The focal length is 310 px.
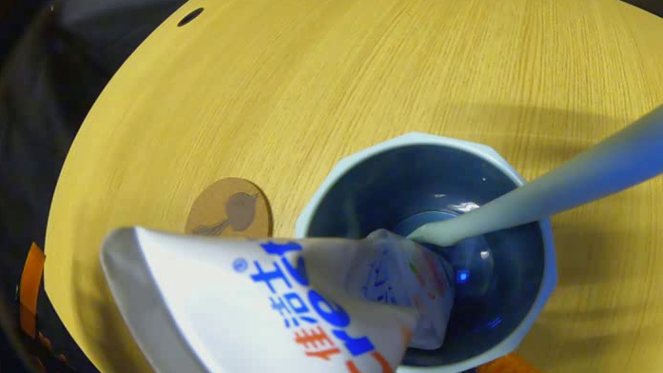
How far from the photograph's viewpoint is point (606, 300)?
0.12 m

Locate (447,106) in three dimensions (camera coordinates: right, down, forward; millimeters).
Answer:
(79, -67, 200)

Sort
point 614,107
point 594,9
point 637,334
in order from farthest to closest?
point 594,9, point 614,107, point 637,334

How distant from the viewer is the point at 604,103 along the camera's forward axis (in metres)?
0.16

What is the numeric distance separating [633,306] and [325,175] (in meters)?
0.23

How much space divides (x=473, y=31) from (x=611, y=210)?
20.8cm

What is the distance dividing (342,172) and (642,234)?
0.20 m

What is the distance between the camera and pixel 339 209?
9.8cm

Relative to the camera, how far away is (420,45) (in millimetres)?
230

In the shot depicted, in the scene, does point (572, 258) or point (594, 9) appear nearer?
point (572, 258)

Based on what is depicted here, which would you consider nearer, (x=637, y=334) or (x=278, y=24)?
(x=637, y=334)

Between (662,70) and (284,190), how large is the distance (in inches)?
14.83

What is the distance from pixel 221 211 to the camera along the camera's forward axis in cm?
22.7

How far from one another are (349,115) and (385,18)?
0.448 feet

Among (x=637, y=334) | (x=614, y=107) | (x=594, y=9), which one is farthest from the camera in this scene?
(x=594, y=9)

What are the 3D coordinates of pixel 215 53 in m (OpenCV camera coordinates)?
(-0.157, -0.179, 0.324)

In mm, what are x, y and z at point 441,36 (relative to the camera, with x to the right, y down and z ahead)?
(85, -153, 228)

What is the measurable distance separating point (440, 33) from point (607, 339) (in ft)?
0.99

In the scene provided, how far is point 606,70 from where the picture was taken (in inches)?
6.51

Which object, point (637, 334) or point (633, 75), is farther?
point (633, 75)

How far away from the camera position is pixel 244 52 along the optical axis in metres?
0.30

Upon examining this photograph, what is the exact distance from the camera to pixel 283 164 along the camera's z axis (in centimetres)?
22.5

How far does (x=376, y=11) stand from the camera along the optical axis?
10.51 inches
